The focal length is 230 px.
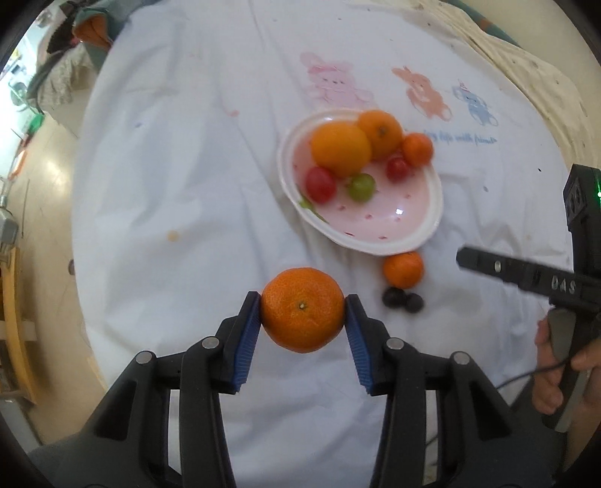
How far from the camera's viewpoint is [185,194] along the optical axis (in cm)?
20.0

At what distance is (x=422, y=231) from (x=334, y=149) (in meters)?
0.126

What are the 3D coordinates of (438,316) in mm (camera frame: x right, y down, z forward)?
(152, 84, 215)

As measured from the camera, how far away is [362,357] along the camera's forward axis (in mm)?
77

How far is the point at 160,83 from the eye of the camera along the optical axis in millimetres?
230

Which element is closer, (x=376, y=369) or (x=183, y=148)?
(x=376, y=369)

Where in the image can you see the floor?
[41,169]

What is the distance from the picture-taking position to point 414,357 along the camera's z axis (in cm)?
6.6

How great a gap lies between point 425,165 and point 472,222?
0.107 m

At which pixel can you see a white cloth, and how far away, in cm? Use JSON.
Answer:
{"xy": [180, 180], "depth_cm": 20.3}

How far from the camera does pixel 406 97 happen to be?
0.303 meters

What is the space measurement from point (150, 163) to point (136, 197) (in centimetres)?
4.3

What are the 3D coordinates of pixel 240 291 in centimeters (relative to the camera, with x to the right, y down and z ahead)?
(-5.2, 4.3, 18.9)

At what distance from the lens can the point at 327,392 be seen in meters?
0.177

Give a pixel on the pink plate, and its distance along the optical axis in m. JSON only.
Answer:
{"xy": [391, 222], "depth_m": 0.246}

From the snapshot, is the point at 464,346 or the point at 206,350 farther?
the point at 464,346

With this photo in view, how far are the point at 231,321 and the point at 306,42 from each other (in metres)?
0.458

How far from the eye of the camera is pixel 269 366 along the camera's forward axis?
177 millimetres

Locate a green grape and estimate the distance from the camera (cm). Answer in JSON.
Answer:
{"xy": [361, 187], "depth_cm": 23.0}

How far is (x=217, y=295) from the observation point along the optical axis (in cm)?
18.4

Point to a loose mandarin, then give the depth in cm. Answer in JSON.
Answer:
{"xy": [403, 268], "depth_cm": 20.3}

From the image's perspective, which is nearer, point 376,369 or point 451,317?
point 376,369

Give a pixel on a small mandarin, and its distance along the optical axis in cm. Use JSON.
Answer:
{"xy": [418, 149], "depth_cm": 23.0}
